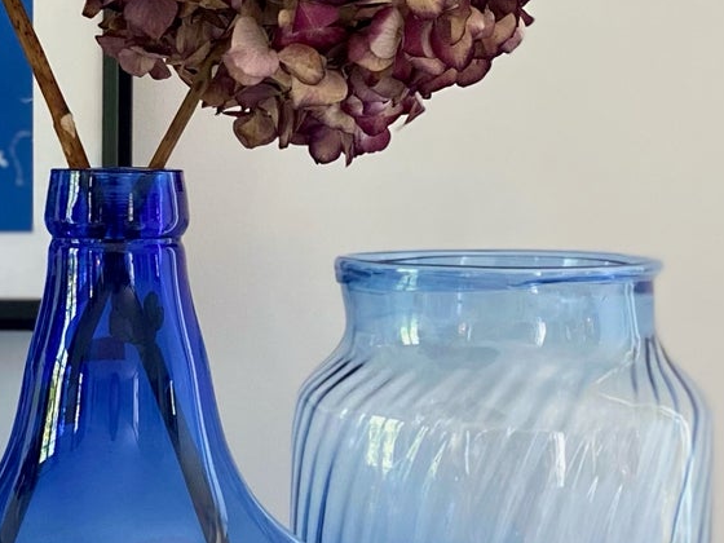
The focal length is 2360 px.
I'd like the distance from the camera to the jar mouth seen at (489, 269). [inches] 31.1 in from the camera.
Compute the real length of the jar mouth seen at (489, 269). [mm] 109 mm end to end.
